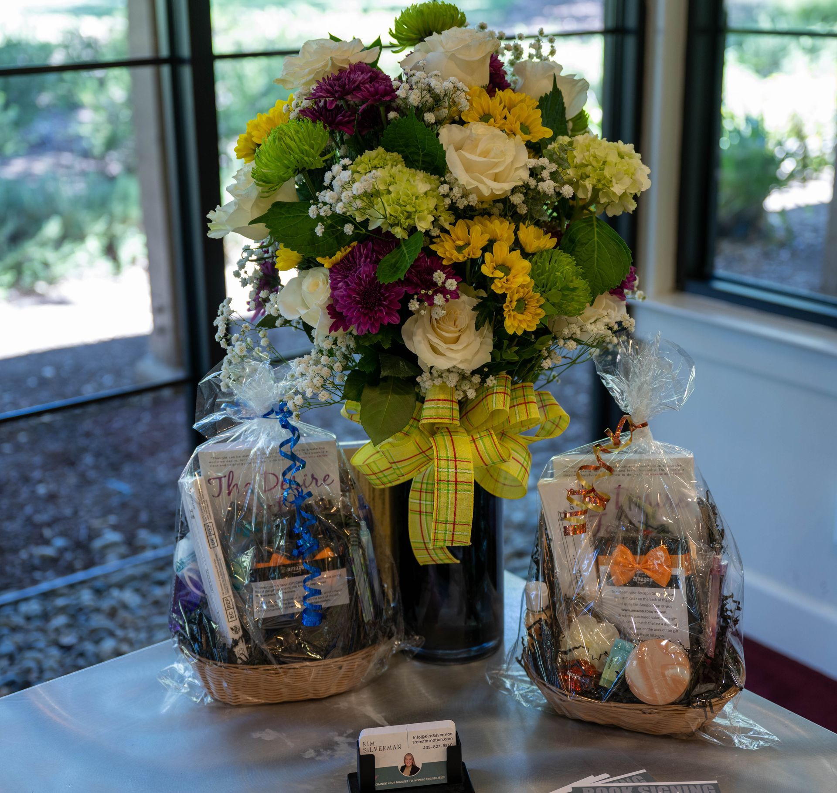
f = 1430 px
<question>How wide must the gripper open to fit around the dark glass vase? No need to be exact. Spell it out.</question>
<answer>eleven centimetres</answer>
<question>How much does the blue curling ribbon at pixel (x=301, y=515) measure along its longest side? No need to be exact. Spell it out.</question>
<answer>twenty-three centimetres</answer>
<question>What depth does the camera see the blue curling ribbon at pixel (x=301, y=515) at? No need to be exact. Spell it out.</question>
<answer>one hundred forty-six centimetres</answer>
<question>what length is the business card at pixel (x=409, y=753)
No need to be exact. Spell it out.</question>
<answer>nine centimetres</answer>
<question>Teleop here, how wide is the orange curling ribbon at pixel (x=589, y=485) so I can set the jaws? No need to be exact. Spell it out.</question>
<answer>four centimetres</answer>
